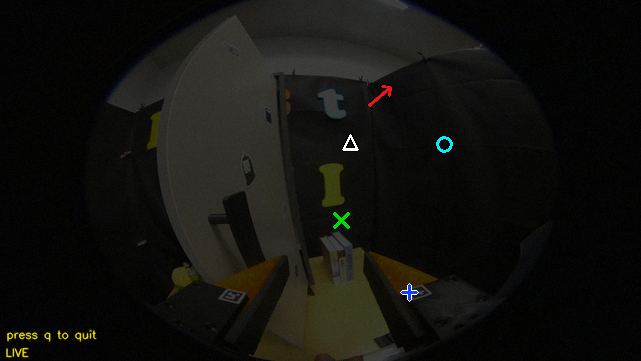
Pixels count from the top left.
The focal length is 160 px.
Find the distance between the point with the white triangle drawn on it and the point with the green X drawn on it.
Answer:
Somewhere around 56.2 cm.
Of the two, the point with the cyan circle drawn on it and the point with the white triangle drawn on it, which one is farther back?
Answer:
Farther: the point with the white triangle drawn on it
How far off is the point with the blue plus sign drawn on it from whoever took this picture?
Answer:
Roughly 6.4 cm.
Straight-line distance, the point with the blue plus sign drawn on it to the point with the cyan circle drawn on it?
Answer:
I'd say 81.0 cm.
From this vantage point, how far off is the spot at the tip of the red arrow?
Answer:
79.5 cm from the camera.
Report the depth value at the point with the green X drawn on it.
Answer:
The depth is 101.6 cm.
